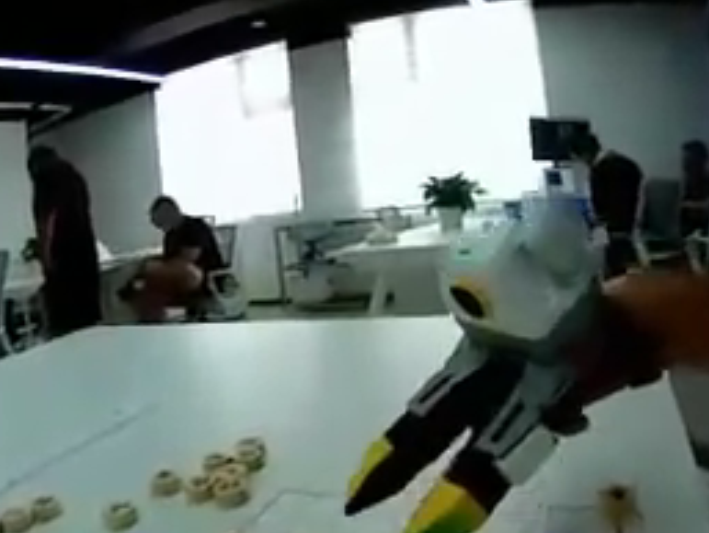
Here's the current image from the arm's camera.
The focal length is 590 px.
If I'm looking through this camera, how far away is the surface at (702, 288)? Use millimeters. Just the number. 314
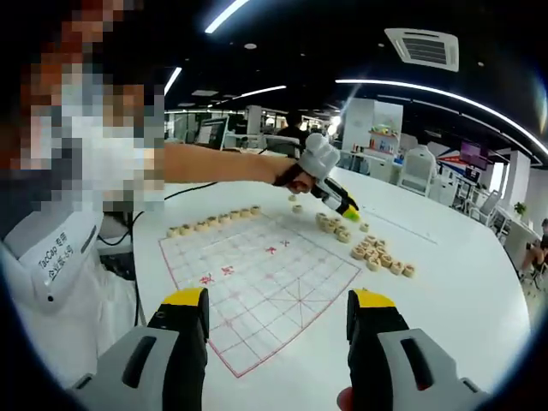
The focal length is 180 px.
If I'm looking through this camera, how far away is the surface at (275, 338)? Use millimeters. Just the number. 159
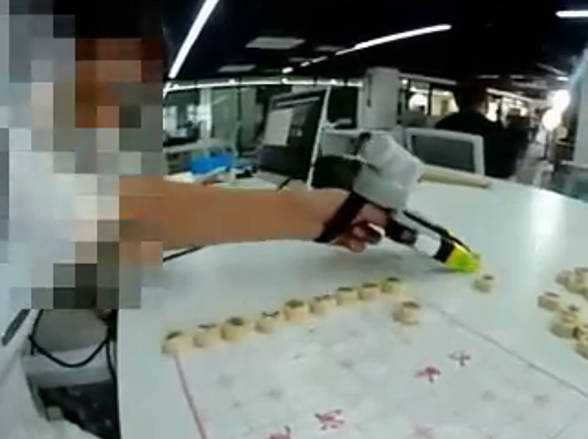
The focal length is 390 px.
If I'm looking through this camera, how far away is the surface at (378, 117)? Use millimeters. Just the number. 5419
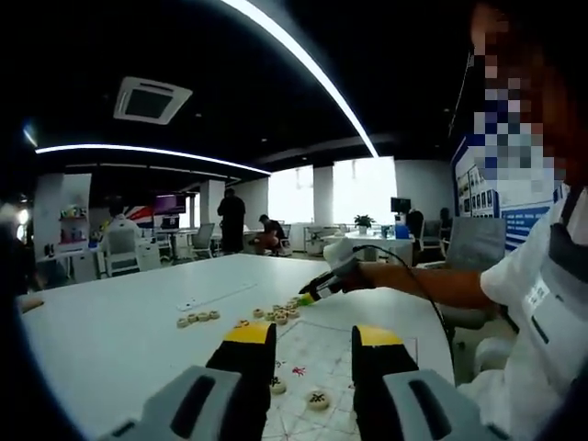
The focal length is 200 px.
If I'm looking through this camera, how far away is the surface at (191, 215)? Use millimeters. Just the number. 5939
